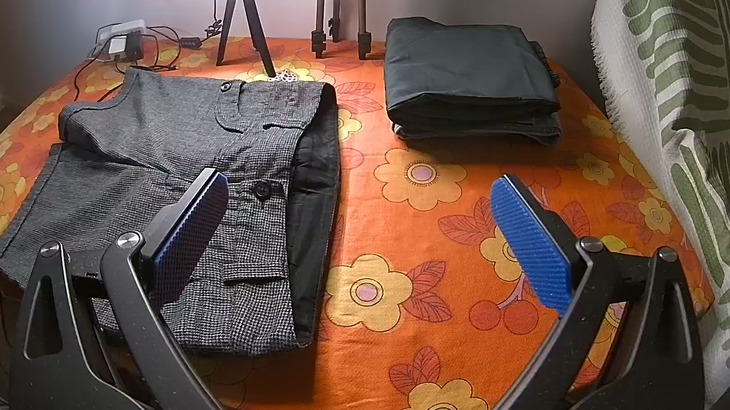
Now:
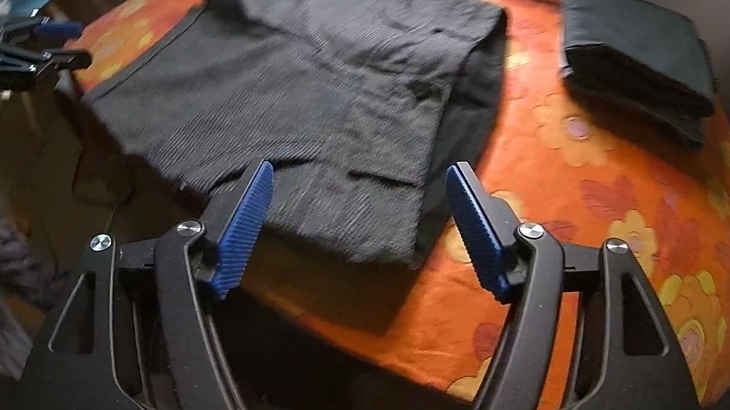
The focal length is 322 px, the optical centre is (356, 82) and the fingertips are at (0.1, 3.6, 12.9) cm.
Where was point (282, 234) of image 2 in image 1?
[191, 348]
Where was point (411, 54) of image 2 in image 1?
[248, 158]
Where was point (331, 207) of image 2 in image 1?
[220, 315]
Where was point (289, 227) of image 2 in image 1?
[195, 341]
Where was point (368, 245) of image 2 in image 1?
[260, 339]
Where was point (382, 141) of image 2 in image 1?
[243, 247]
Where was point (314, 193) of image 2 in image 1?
[203, 308]
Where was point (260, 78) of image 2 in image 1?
[127, 213]
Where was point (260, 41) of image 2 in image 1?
[118, 174]
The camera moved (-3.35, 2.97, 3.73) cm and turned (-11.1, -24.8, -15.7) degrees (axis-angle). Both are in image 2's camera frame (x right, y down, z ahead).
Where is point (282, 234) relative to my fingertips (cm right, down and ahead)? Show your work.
In image 1: (191, 348)
Lens distortion: too large to triangulate
Depth ~ 18.2 cm
Right of the camera ~ -4.6 cm
Down from the camera ~ 9.5 cm
From the fingertips = (right, down, depth) - fingertips = (-4.6, 9.5, 18.2) - (0.1, 3.6, 12.9) = (-4.7, 5.9, 5.3) cm
Would the fingertips close on that exact spot? no
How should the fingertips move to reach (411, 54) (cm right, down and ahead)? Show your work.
In image 1: (248, 158)
Lens distortion: too large to triangulate
Depth ~ 32.1 cm
Right of the camera ~ 5.6 cm
Down from the camera ~ -2.9 cm
From the fingertips = (right, down, depth) - fingertips = (5.6, -2.9, 32.1) - (0.1, 3.6, 12.9) = (5.5, -6.5, 19.2) cm
Would the fingertips close on that exact spot? no
